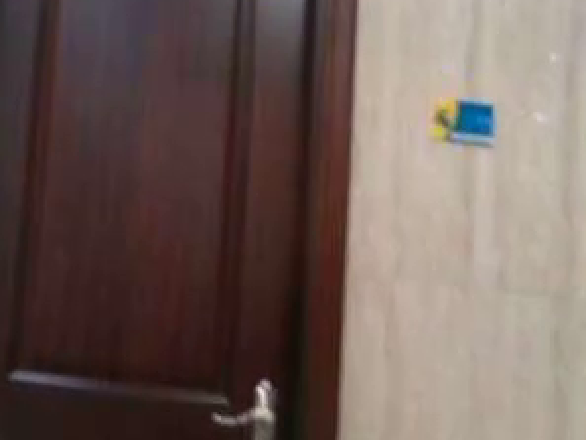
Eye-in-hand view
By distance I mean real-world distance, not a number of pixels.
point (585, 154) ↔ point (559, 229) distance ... 0.12 m
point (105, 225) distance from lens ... 1.23 m
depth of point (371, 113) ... 1.25 m
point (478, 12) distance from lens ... 1.31 m
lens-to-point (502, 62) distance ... 1.31 m
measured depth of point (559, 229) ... 1.29 m
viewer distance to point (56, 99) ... 1.24 m
